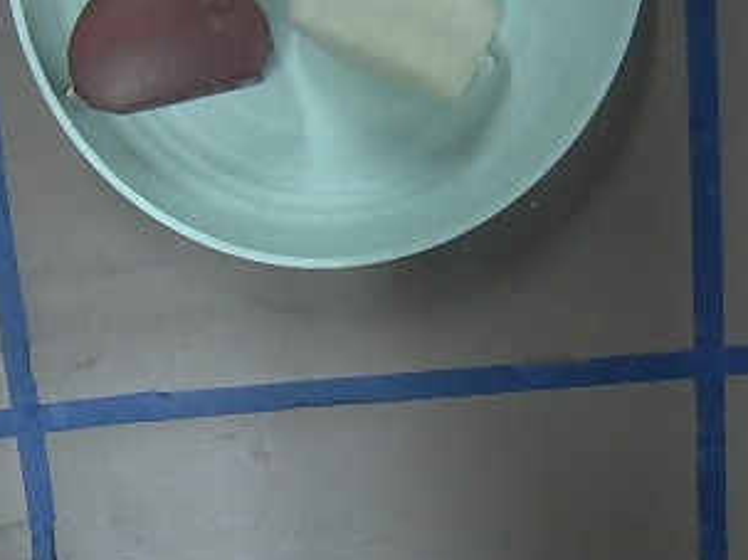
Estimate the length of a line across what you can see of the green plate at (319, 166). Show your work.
True size ≈ 18.9 cm
Edges: (23, 44), (625, 44)
Size in pixels = 625 - 23 = 602 px
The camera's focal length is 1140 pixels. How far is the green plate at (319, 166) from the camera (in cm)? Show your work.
Depth = focal length * true size / size in pixels = 1140 * 18.9 / 602 = 35.8 cm
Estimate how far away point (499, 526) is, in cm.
41.0
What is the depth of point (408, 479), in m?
0.408
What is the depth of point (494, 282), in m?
0.394
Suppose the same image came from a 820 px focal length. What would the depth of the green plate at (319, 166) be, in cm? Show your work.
Depth = focal length * true size / size in pixels = 820 * 18.9 / 602 = 25.7 cm
